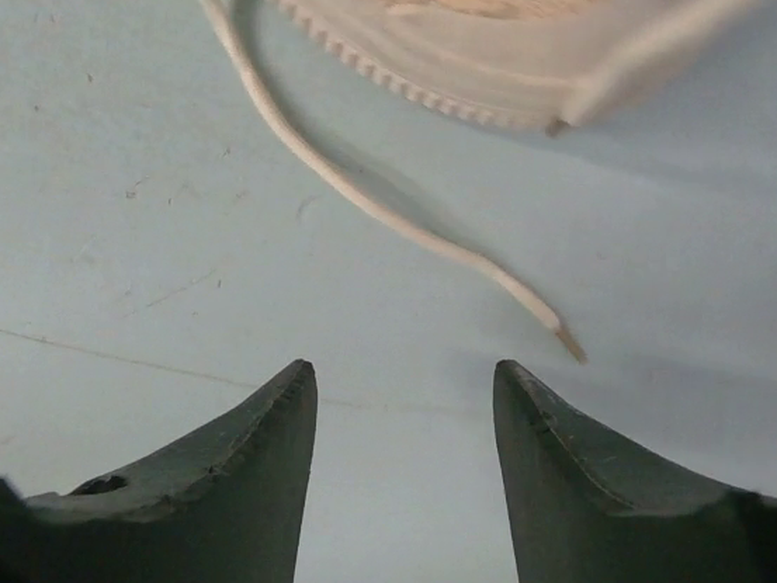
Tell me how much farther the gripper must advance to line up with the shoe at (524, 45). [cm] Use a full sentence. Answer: The gripper's remaining advance to be level with the shoe at (524, 45) is 5.0 cm.
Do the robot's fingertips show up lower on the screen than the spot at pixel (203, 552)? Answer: No.
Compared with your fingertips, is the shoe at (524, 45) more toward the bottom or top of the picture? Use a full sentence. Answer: The shoe at (524, 45) is closer to the top edge than the fingertips.
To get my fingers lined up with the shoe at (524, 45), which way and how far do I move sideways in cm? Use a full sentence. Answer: Taken left-right from the claw, the shoe at (524, 45) is located 2.8 cm right.
